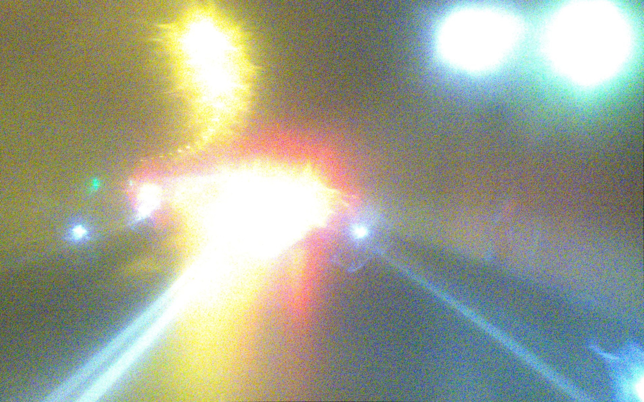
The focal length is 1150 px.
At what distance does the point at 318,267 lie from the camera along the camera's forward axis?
1157 inches

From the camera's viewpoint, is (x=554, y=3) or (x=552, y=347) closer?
(x=552, y=347)

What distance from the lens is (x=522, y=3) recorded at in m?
17.3

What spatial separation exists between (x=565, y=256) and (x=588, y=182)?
55.7 inches

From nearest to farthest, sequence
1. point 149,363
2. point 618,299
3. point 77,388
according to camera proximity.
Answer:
1. point 77,388
2. point 149,363
3. point 618,299

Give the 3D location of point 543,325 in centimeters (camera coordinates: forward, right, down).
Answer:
(1081, 211, 120)

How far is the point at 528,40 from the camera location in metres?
17.4

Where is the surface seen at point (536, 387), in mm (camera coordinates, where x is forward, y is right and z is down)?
(9042, 1704, 1490)

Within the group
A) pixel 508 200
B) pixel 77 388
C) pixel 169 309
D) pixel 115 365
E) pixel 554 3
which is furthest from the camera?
pixel 508 200

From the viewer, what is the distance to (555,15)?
50.7 feet

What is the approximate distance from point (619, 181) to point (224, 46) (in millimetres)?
17496

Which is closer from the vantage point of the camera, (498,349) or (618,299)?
(498,349)

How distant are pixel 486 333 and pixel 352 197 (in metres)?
17.4

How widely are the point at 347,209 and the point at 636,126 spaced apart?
16.8 meters

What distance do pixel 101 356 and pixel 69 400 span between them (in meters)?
1.37

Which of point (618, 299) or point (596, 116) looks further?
point (596, 116)

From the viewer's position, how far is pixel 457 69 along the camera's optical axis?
19891 mm

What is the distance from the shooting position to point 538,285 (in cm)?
1558

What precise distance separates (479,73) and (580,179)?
5.55m

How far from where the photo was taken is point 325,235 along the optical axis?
96.5 feet

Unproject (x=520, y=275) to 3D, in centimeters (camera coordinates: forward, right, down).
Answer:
(1730, 303, 117)

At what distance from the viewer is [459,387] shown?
884 cm

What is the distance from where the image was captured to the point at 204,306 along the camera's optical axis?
46.6 feet
